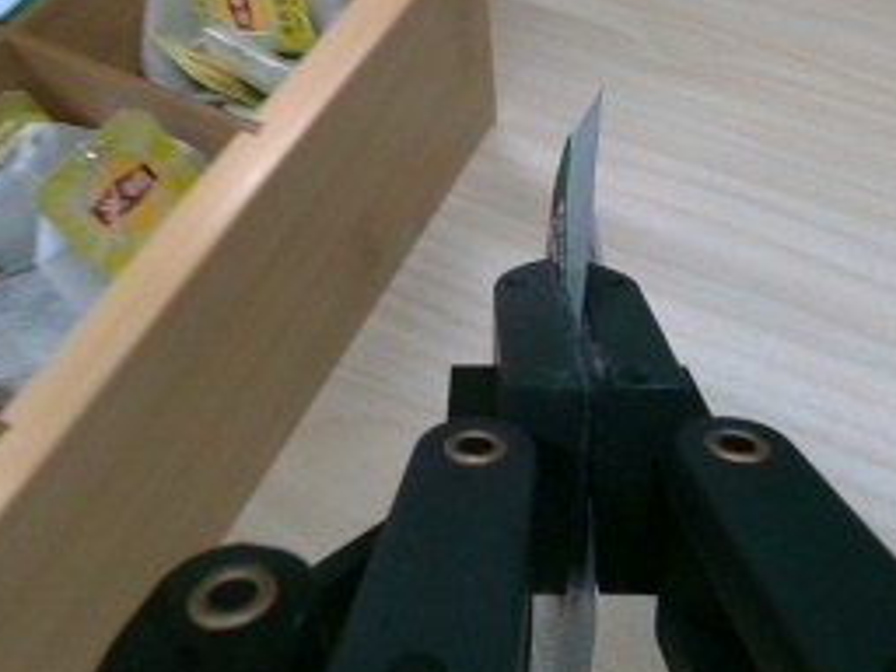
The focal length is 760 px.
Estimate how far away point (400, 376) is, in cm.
20.4
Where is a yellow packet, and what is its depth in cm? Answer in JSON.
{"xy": [113, 187], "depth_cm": 14.9}
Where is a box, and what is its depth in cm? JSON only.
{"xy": [145, 428], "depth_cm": 14.0}
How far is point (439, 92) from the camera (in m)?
0.201
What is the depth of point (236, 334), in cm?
15.5
